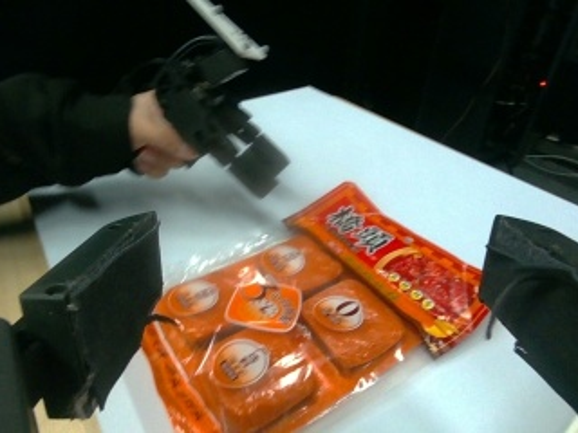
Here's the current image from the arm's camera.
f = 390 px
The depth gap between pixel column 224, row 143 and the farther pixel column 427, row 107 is 124.7 centimetres.
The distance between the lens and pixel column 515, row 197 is 45.1 centimetres.
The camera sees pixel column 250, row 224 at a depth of 39.6 centimetres.
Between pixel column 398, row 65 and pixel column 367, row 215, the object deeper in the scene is pixel column 398, row 65.
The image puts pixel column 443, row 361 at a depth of 27.5 centimetres.
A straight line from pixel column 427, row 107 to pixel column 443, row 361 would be 145.6 centimetres long.
